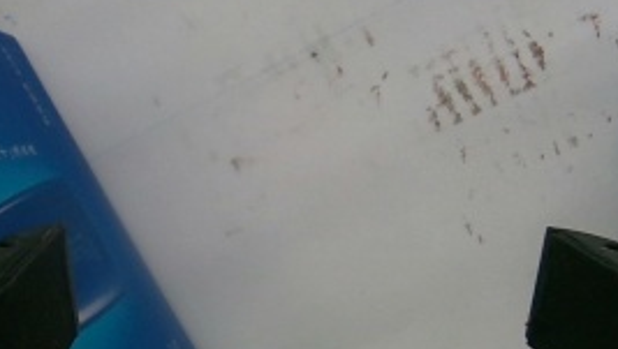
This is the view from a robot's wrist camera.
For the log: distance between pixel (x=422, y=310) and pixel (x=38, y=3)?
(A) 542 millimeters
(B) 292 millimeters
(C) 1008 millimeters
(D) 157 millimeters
B
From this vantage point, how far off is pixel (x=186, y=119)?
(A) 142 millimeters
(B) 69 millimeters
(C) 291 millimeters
C
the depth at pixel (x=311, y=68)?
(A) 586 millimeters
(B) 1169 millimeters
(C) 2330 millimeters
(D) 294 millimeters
D
